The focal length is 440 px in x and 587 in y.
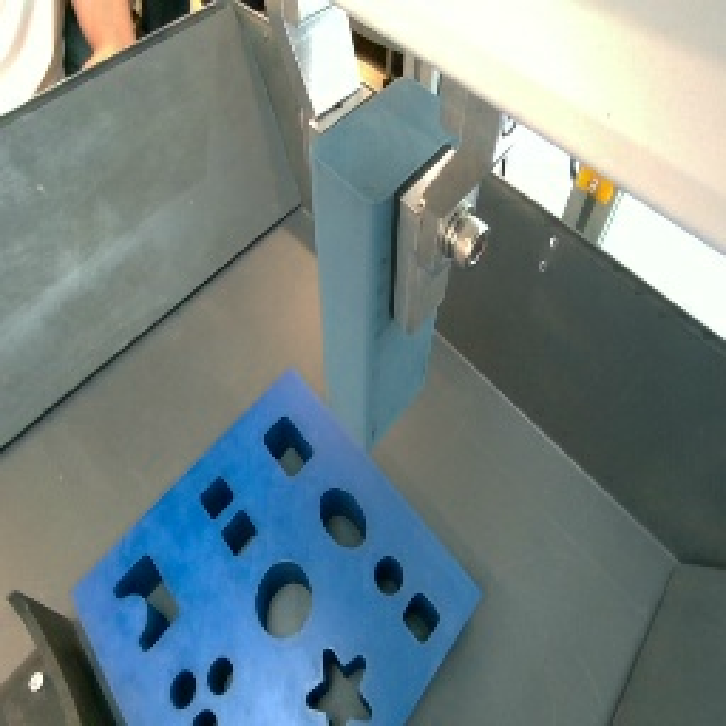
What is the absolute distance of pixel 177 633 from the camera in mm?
329

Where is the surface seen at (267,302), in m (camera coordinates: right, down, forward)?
(-0.105, -0.055, 0.534)

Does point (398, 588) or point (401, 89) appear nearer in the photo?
point (401, 89)

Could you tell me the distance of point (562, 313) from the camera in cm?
39.8

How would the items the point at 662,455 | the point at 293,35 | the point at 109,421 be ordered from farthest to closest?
1. the point at 109,421
2. the point at 662,455
3. the point at 293,35

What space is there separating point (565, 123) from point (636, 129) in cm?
1.0

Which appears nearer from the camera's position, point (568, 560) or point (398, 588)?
point (398, 588)

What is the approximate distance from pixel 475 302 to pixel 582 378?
0.387ft

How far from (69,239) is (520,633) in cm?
52.7

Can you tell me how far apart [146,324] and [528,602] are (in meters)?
0.455

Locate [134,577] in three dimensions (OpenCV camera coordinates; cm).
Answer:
(-17.9, 13.1, 35.7)

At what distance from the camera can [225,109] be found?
547mm

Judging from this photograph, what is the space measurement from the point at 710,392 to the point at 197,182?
534mm

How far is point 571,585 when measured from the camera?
0.389 metres

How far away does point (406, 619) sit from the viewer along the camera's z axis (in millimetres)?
367

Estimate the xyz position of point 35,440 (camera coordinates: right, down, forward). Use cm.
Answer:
(-33.0, 6.1, 45.3)

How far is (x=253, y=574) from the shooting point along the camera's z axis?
34.7cm

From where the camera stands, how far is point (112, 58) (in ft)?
1.562

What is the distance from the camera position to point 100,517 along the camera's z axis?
41.8 cm

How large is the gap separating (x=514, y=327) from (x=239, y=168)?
365mm

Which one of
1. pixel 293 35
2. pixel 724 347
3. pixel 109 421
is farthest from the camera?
pixel 109 421

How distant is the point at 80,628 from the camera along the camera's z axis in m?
0.373

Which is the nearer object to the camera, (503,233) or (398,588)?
(398,588)
